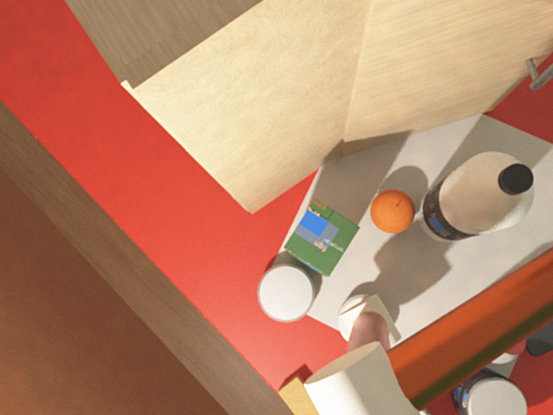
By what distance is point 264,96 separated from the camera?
45.1cm

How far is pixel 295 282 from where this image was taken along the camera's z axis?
85.4cm

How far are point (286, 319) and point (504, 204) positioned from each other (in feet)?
1.198

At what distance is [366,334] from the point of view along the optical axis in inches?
21.53

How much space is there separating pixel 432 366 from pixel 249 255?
1.774 ft

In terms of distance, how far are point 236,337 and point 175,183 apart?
0.258 metres

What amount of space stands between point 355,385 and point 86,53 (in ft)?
2.590

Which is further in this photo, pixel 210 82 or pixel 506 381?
pixel 506 381

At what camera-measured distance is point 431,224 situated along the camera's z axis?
820 mm

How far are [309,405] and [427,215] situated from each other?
317 millimetres

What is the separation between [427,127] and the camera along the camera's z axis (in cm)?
88.1

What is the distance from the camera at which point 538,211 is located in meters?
0.879

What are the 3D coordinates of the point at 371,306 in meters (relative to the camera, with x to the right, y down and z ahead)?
(0.119, 0.125, 0.736)

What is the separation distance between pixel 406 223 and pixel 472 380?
22.8 centimetres

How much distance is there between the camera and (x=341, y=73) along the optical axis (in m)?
0.523

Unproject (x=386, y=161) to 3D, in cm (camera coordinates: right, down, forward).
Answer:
(17.0, -7.2, 90.3)

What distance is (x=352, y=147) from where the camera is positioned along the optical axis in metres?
0.855

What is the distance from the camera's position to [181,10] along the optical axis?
0.314 meters

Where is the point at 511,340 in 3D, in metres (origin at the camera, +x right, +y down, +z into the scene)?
(0.161, 0.091, 0.402)
